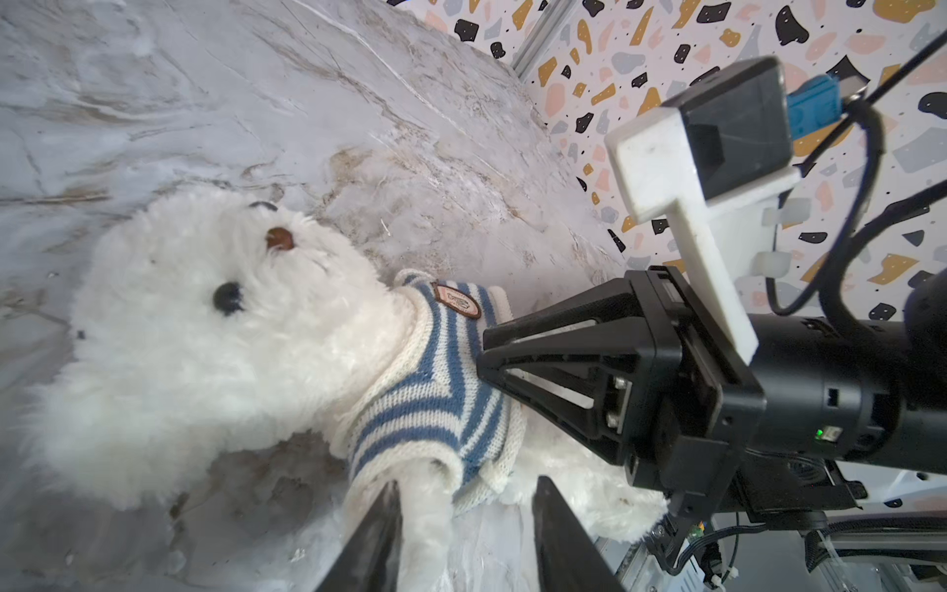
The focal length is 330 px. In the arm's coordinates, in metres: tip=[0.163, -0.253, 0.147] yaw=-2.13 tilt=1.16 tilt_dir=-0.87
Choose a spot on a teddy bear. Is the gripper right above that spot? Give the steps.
Teddy bear: pixel (244, 338)
Where the gripper would land: (322, 530)
Error right in the picture ≈ -0.066 m
Error up in the picture ≈ 0.057 m
Picture right, in the arm's axes = (cos(yaw), sin(yaw)) = (cos(-2.13), sin(-2.13)) = (-0.531, -0.848)
Picture up, in the arm's axes = (-sin(yaw), cos(yaw)) = (0.848, -0.531)
Move = error right · picture right + error up · picture up = -0.066 · (-0.531, -0.848) + 0.057 · (0.848, -0.531) = (0.083, 0.026) m
New position = tip + move = (0.163, -0.253) + (0.083, 0.026) = (0.246, -0.227) m
Distance to move = √(0.083² + 0.026²) = 0.087 m
Lined up (within 0.02 m)? 0.087 ≥ 0.02, so no
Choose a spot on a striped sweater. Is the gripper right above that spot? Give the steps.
Striped sweater: pixel (439, 416)
Where the gripper would land: (322, 530)
Error right in the picture ≈ 0.018 m
Error up in the picture ≈ 0.039 m
Picture right, in the arm's axes = (cos(yaw), sin(yaw)) = (cos(-2.13), sin(-2.13)) = (-0.531, -0.848)
Picture up, in the arm's axes = (-sin(yaw), cos(yaw)) = (0.848, -0.531)
Move = error right · picture right + error up · picture up = 0.018 · (-0.531, -0.848) + 0.039 · (0.848, -0.531) = (0.024, -0.036) m
New position = tip + move = (0.163, -0.253) + (0.024, -0.036) = (0.187, -0.289) m
Distance to move = √(0.024² + (-0.036)²) = 0.043 m
Lined up (within 0.02 m)? 0.043 ≥ 0.02, so no
